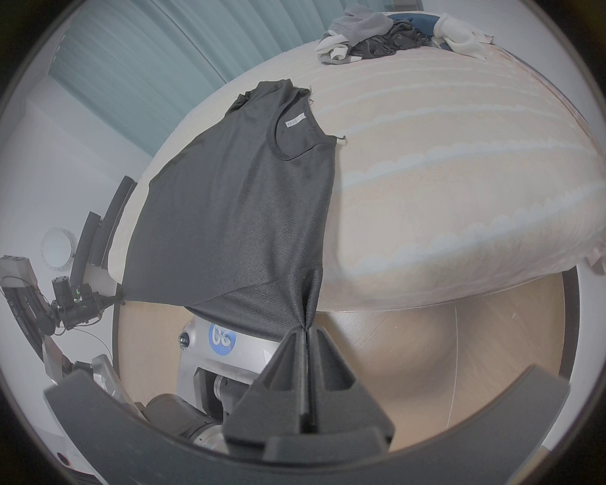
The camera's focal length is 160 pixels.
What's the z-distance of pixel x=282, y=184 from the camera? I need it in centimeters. 16.8 centimeters
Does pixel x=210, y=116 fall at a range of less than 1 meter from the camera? yes
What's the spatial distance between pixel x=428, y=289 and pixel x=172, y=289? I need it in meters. 0.338 meters
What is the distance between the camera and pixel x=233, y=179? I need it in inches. 8.1 inches
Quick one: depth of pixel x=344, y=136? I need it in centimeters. 16.1 centimeters
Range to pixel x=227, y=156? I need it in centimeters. 23.4 centimeters
